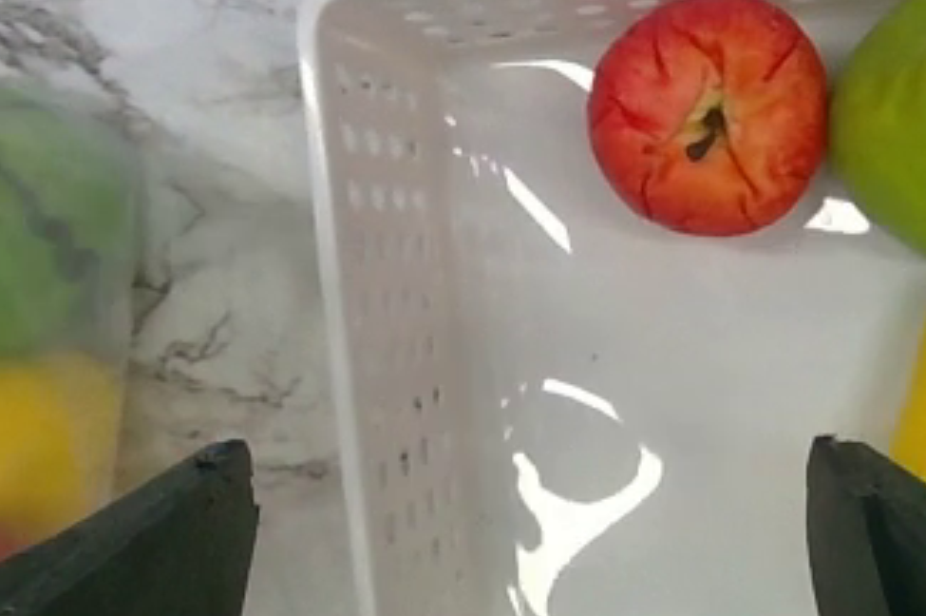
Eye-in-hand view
**Question:** Of right or left, which half of the picture lacks the red apple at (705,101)?
**Answer:** left

**Question:** If the robot turns its camera a little to the left, does the red apple move toward the middle of the view?
**Answer:** no

